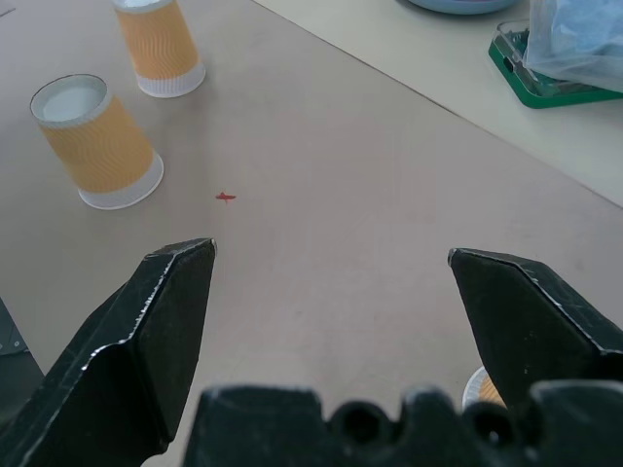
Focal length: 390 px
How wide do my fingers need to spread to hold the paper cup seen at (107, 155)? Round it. Around 6cm
